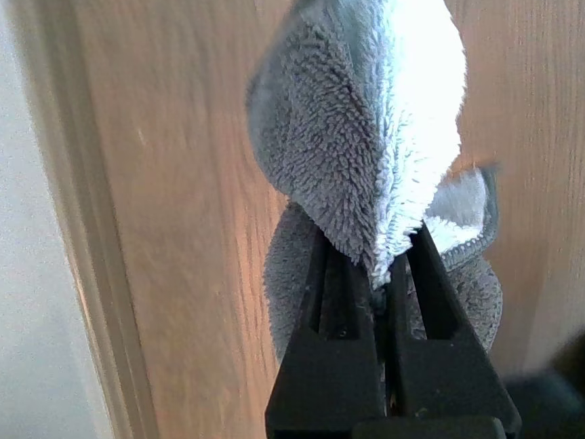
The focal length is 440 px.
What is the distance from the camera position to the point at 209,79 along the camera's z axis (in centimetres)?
44.9

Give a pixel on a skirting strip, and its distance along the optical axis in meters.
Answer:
[78,214], 0.452 meters

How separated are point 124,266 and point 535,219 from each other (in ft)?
1.562

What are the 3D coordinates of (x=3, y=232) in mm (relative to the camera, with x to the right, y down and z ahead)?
(-232, 11, 374)

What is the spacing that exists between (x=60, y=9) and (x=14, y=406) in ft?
1.154

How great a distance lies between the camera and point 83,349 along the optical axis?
0.490m

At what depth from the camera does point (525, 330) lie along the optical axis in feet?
1.745

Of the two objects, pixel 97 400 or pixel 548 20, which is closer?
pixel 548 20

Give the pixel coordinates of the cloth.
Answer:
(363,131)

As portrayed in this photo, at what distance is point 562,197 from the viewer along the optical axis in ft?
1.516

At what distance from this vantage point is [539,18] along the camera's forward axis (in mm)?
399

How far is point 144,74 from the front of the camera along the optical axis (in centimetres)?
45.1

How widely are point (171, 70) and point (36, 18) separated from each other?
4.47 inches

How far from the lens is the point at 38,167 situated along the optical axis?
41.2 centimetres

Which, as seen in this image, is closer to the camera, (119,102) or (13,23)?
(13,23)

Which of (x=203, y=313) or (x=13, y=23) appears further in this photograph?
(x=203, y=313)

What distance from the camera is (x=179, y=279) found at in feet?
1.780

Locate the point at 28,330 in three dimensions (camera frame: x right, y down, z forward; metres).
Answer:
(-0.233, 0.099, 0.410)

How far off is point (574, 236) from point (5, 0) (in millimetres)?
588
